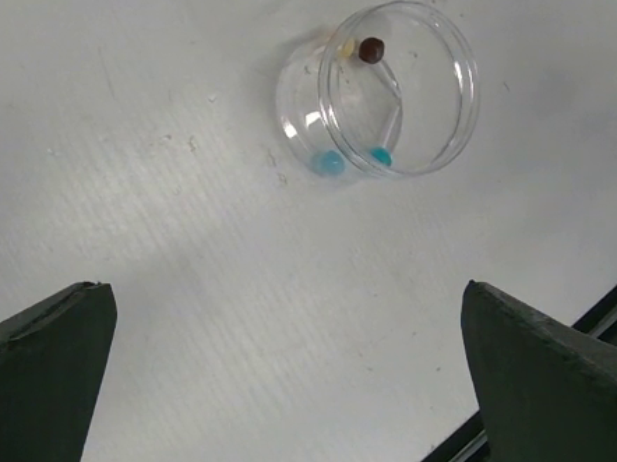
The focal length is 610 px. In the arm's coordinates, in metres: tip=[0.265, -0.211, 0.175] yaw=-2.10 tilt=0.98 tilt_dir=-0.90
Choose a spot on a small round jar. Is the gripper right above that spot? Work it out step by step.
Small round jar: pixel (378, 115)
Spot straight below the gripper: (131, 261)
Offset right in the picture: about 0.138 m
Offset up in the picture: about 0.081 m
Picture right, in the arm's axes = (cos(yaw), sin(yaw)) = (cos(-2.10), sin(-2.10)) = (-0.505, -0.863)
Picture up, in the arm's axes = (-sin(yaw), cos(yaw)) = (0.863, -0.505)
Move = offset right * picture right + offset up * picture up = 0.138 * (-0.505, -0.863) + 0.081 * (0.863, -0.505) = (0.000, -0.160) m
New position = tip + move = (0.265, -0.211) + (0.000, -0.160) = (0.265, -0.371) m
Distance to move = sqrt(0.000^2 + (-0.160)^2) = 0.160 m
Lined up (within 0.02 m)? 0.160 >= 0.02, so no
